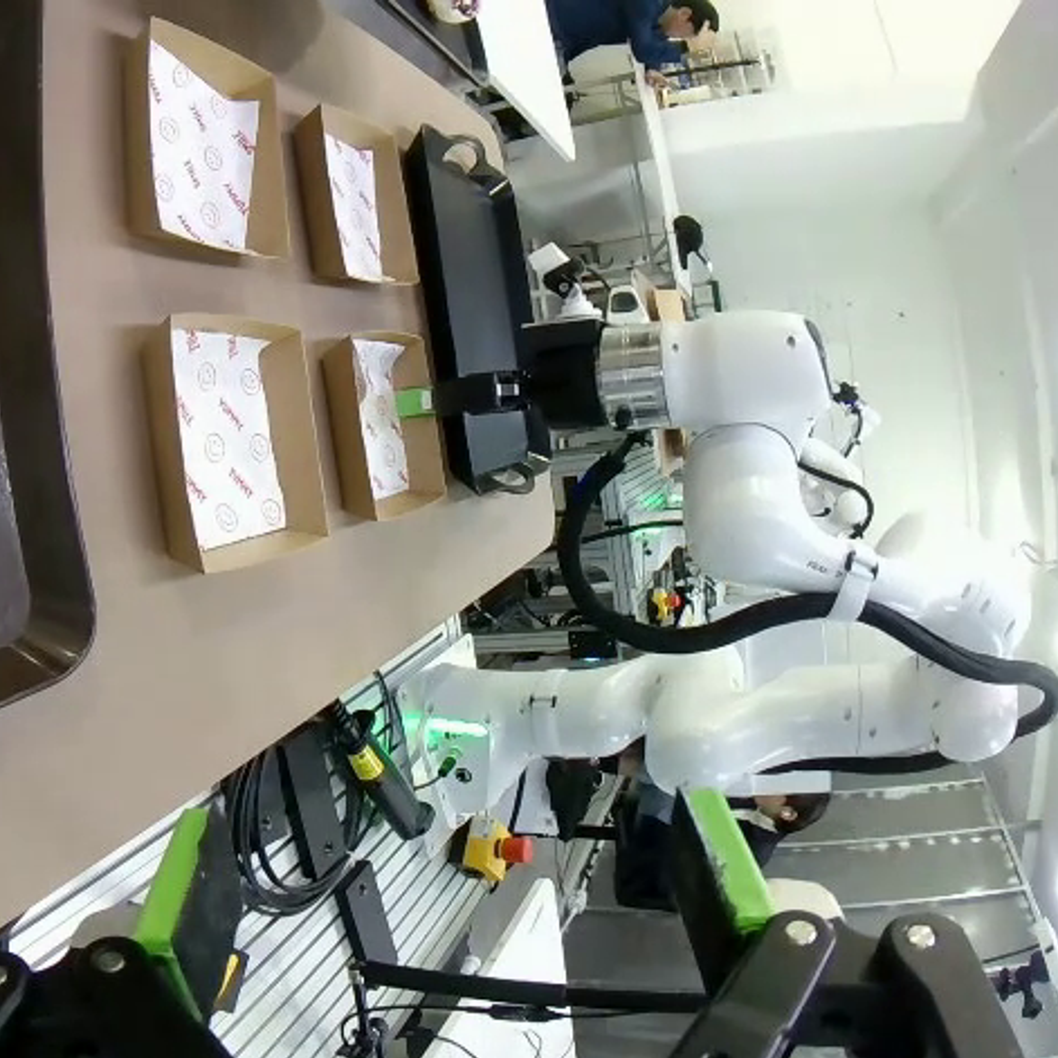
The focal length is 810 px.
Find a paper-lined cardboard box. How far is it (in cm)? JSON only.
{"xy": [290, 439], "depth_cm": 53.1}
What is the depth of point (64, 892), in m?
0.479
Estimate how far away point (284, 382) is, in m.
0.525
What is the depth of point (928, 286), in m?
3.885
